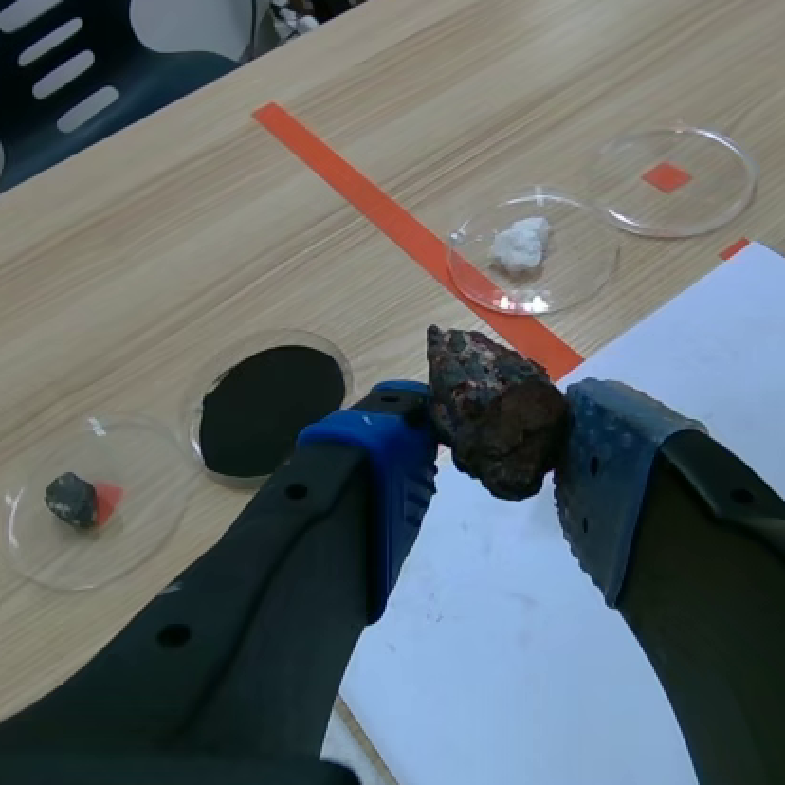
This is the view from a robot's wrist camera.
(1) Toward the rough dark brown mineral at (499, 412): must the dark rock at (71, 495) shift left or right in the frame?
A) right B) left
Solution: A) right
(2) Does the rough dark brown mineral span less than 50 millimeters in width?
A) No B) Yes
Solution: B) Yes
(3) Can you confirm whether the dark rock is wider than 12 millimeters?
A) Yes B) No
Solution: A) Yes
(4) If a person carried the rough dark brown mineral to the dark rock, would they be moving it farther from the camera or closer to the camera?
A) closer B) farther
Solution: B) farther
